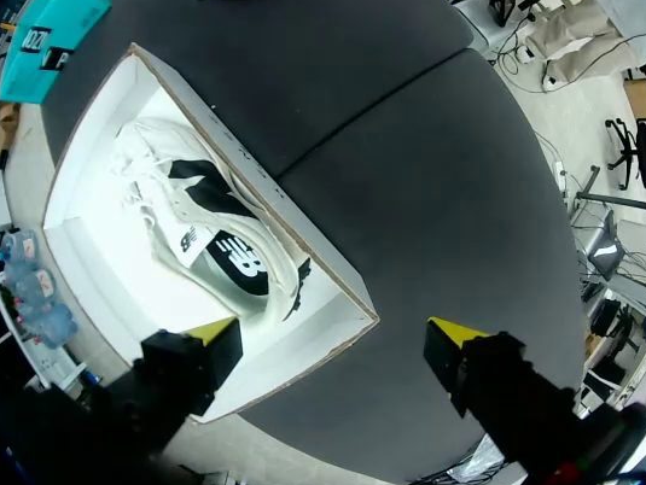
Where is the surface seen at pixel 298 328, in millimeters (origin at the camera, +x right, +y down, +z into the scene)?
(-31, 111, 314)

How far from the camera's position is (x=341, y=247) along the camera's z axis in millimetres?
300

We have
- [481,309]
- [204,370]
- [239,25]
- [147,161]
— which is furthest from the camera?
[481,309]

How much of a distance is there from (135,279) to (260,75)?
1.094 ft

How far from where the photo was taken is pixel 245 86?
9.98 inches

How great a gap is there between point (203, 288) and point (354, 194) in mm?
191

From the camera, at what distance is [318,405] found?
1.210 feet

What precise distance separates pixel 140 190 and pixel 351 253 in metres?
0.242

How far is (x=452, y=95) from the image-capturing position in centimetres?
25.6

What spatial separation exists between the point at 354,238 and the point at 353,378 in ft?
0.728

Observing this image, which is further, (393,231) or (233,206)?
(393,231)

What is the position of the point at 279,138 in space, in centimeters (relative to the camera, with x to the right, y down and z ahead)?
(-5.0, -11.9, 27.0)

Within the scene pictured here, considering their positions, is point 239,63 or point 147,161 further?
point 239,63

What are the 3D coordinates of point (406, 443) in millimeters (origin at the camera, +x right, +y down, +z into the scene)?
(178, 447, 408)

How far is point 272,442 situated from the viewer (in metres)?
0.412

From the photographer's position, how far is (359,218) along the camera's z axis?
0.960 feet

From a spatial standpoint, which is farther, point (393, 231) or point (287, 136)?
point (393, 231)

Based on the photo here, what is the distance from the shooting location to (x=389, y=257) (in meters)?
0.304

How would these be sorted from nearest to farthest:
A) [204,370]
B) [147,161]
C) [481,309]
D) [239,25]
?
1. [204,370]
2. [147,161]
3. [239,25]
4. [481,309]

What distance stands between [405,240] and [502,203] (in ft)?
0.525

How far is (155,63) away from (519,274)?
0.559 meters

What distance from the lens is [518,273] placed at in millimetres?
314

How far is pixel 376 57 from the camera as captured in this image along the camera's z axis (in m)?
0.246
